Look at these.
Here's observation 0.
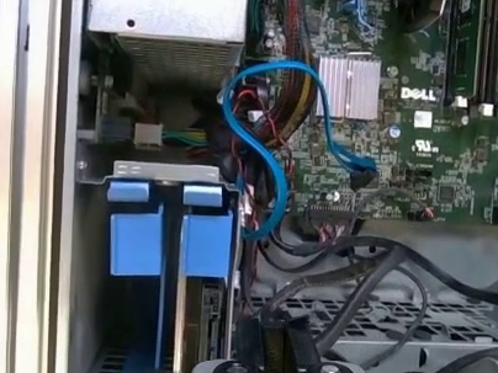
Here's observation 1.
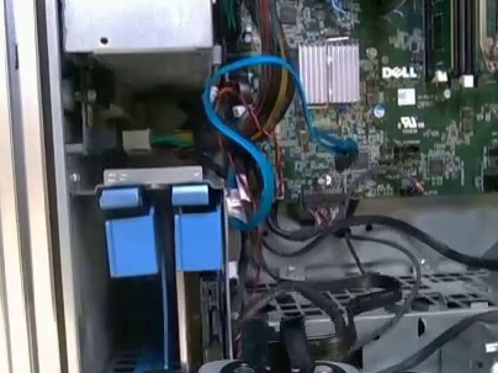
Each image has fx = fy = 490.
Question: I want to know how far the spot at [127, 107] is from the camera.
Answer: The depth is 29.0 centimeters.

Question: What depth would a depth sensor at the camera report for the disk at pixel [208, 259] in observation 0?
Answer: 20.8 centimeters, roughly.

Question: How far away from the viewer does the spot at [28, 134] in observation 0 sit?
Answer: About 34.4 centimeters.

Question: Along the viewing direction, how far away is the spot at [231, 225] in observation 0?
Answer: 20.9 centimeters, roughly.

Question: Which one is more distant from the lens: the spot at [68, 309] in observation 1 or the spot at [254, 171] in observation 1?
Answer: The more distant is the spot at [254, 171] in observation 1.

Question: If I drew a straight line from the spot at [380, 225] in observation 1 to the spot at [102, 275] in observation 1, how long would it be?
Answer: Best guess: 21.5 centimeters.

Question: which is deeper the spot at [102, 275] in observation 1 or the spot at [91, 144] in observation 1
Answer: The spot at [102, 275] in observation 1 is deeper.

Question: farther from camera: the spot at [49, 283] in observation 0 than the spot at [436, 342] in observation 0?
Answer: Yes.

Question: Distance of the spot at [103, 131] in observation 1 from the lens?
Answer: It's about 23.0 centimeters away.

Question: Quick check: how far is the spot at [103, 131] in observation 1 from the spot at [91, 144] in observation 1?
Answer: Roughly 0.9 centimeters.

